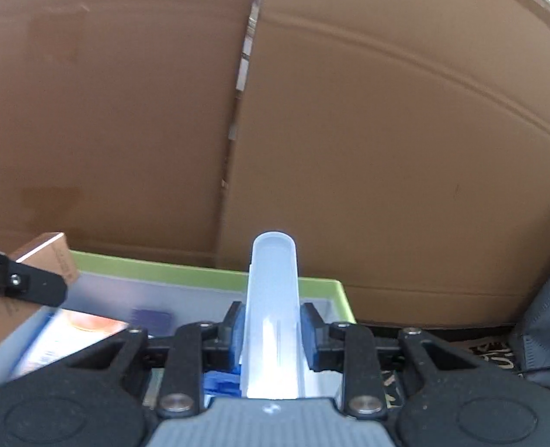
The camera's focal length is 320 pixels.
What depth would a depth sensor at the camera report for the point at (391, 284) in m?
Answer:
0.270 m.
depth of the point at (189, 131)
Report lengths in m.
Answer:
Roughly 0.219 m.
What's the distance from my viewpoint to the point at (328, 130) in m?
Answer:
Its depth is about 0.219 m.
